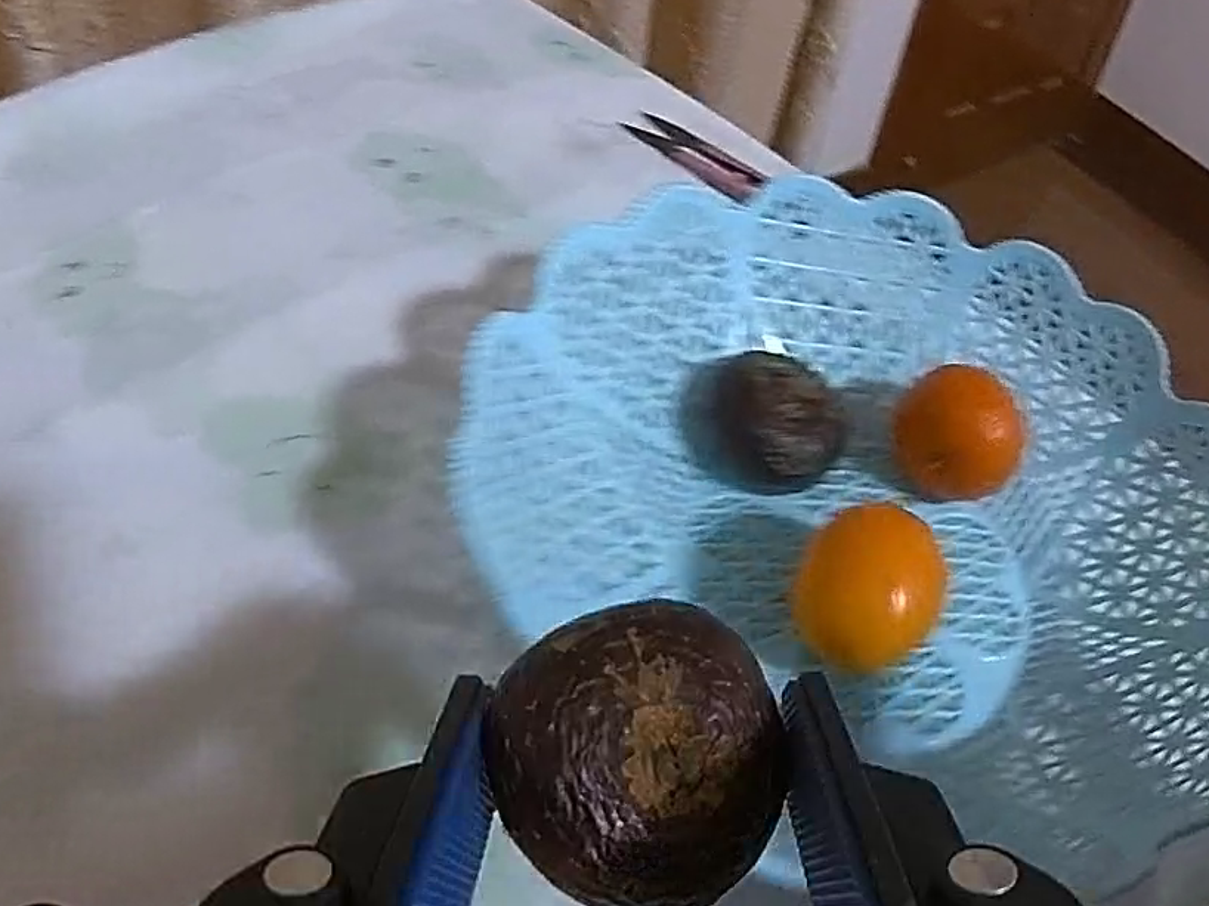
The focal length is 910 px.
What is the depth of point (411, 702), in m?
0.205
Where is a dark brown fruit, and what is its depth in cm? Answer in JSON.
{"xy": [636, 761], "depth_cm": 10.2}
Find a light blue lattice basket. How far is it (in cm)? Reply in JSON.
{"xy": [1088, 695], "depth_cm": 21.4}
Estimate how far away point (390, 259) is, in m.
0.303
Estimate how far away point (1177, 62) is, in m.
1.816
